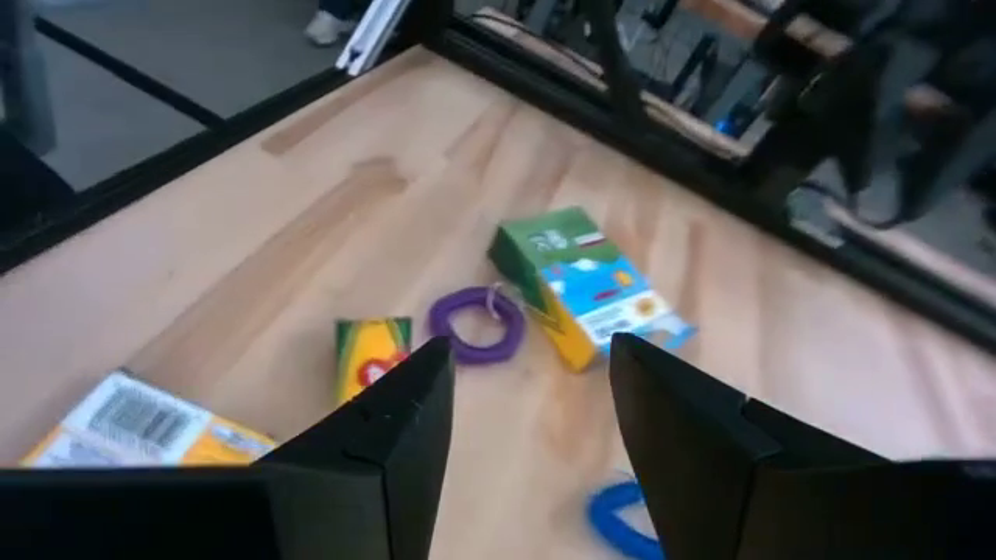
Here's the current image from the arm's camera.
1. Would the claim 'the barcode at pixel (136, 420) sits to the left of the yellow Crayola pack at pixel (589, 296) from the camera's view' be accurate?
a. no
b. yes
b
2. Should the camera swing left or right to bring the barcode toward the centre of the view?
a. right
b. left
b
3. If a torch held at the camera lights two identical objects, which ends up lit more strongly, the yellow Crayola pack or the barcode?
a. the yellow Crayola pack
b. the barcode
b
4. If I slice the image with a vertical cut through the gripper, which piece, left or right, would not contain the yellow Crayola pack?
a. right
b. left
b
